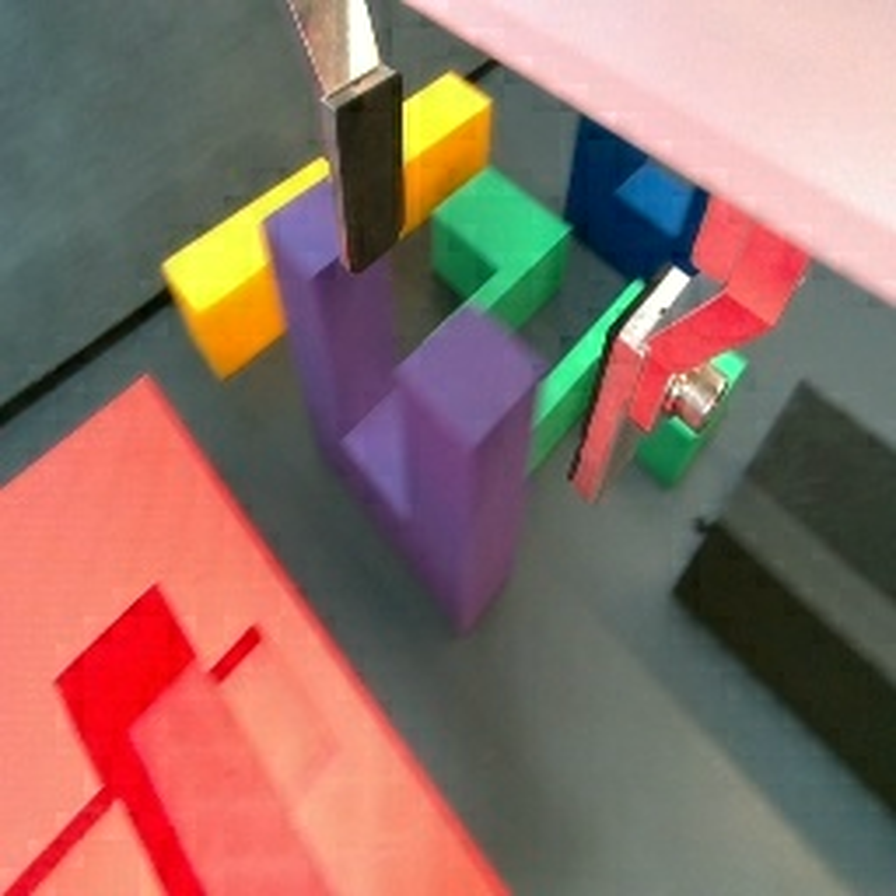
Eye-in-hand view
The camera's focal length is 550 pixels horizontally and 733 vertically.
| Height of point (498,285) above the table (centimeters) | 3.0 |
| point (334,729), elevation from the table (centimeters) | 5.4 |
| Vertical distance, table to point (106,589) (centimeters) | 5.4 |
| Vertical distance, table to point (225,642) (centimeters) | 5.4 |
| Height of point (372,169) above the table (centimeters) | 13.5 |
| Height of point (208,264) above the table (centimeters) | 3.8 |
